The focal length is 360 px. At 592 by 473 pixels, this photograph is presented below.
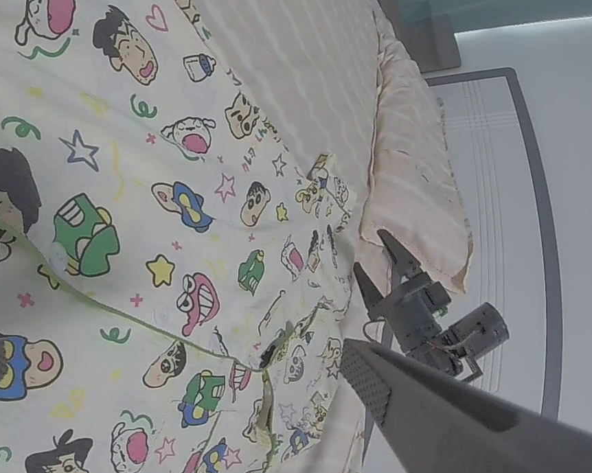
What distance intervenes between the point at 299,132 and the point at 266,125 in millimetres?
106

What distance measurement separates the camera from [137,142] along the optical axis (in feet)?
0.665

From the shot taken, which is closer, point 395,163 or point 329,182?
point 329,182

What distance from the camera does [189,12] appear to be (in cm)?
24.3

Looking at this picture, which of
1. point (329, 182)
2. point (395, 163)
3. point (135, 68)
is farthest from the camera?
point (395, 163)

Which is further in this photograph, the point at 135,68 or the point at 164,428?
the point at 164,428

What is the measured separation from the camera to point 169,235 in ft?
0.761

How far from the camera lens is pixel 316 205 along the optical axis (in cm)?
46.7

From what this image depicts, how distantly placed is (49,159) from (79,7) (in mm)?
95

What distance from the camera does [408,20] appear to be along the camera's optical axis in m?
1.547

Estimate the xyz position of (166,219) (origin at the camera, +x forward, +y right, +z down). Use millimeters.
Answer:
(229, -86, -10)

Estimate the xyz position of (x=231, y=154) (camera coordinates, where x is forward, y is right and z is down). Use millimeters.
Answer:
(303, -54, -71)

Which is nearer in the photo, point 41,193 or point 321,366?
point 41,193

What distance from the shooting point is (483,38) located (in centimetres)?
142.0

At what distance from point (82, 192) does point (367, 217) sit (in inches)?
25.12

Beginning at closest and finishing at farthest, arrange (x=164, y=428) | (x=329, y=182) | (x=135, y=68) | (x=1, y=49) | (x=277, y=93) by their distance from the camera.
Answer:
(x=1, y=49) < (x=135, y=68) < (x=164, y=428) < (x=277, y=93) < (x=329, y=182)

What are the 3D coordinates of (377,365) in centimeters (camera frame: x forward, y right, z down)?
(9.2, 2.1, 3.2)

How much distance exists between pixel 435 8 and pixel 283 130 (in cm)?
154.4

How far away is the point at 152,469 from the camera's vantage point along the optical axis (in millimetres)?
239

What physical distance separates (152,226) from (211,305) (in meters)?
0.085

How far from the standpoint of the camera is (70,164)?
160 millimetres

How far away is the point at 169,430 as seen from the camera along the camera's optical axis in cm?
25.4

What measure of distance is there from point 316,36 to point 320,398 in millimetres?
559
